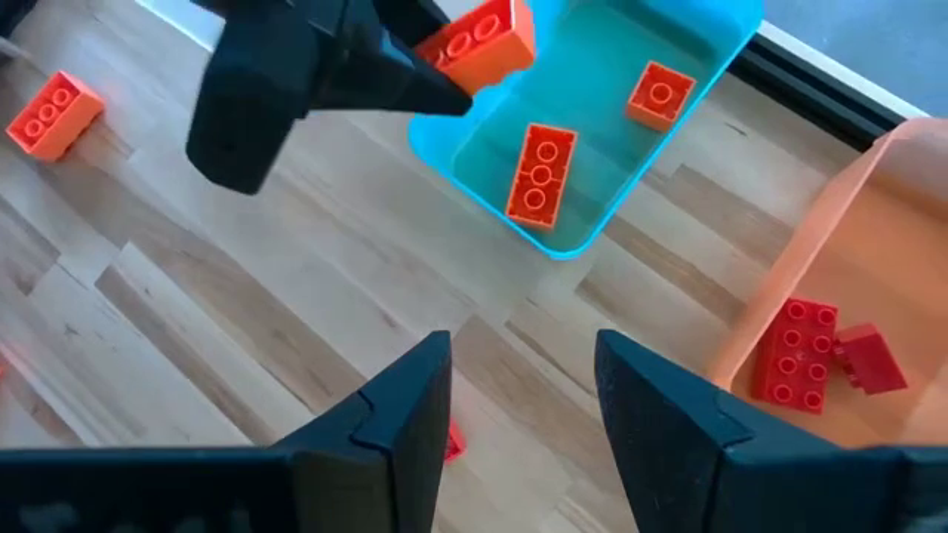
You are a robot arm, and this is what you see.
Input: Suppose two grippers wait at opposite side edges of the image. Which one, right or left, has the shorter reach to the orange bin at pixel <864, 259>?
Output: right
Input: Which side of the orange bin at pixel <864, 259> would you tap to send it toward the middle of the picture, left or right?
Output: right
